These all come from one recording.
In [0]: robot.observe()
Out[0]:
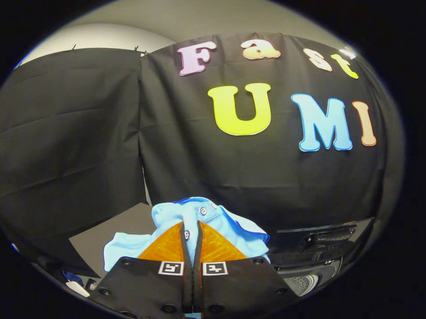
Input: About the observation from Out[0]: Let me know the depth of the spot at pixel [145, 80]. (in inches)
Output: I'd estimate 29.2 inches.
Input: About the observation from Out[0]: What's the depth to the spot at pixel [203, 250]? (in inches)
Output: The depth is 3.2 inches.
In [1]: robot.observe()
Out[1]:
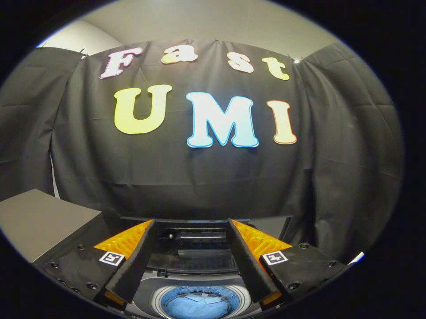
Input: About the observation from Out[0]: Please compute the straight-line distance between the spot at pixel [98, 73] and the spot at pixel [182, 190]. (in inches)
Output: 40.6 inches or so.
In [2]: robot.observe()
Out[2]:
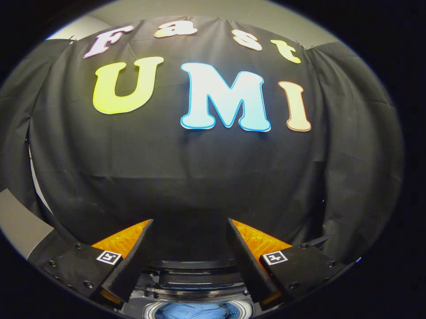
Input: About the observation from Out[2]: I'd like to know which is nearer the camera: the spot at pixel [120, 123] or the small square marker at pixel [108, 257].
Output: I'd say the small square marker at pixel [108, 257].
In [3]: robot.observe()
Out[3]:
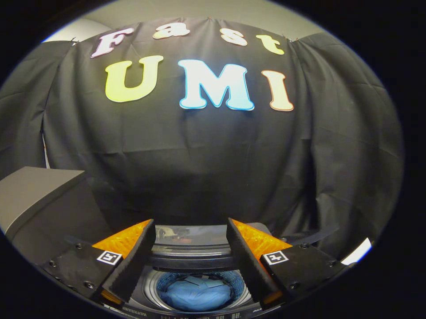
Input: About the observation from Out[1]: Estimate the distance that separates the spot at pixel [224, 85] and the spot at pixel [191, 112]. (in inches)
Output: Looks like 10.3 inches.
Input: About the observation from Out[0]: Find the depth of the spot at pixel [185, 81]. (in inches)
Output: The depth is 29.2 inches.
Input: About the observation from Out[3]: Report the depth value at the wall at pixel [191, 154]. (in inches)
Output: Looks like 25.3 inches.
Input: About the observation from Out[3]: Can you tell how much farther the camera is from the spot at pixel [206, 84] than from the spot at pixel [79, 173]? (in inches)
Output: About 15.2 inches further away.
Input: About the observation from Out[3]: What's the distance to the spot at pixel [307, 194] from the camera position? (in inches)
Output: About 30.3 inches from the camera.
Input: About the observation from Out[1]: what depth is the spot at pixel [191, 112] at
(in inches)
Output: Close to 26.9 inches.
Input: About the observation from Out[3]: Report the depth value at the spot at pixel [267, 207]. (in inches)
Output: 31.1 inches or so.
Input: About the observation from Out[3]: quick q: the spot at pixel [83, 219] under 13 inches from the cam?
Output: Yes.
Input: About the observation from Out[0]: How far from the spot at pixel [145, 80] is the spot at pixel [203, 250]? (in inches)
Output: Roughly 40.4 inches.
